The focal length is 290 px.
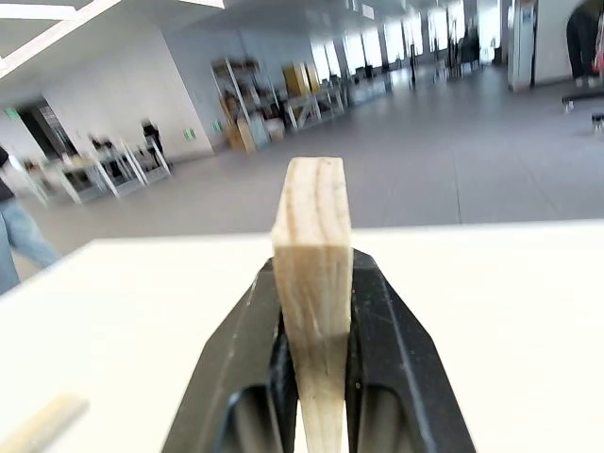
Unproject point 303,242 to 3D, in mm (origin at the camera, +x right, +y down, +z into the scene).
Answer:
(-2, 0, 55)

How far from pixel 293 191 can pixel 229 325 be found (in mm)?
33

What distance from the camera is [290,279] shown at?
57 mm

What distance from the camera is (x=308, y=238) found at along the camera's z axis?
0.183 ft

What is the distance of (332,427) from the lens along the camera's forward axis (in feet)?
0.264

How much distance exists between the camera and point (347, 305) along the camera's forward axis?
0.060 metres

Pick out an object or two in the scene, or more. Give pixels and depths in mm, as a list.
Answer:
- short wooden crossbar (313, 216): 60 mm

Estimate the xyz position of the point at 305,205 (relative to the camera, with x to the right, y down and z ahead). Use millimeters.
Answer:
(-2, -8, 63)

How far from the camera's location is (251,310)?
0.065m

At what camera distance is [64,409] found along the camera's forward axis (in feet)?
1.072

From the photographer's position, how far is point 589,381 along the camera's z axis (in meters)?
0.238

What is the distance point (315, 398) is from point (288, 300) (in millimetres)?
31

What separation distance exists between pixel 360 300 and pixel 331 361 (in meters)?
0.015

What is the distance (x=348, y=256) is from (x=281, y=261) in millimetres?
13

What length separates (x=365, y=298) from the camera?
0.066 meters
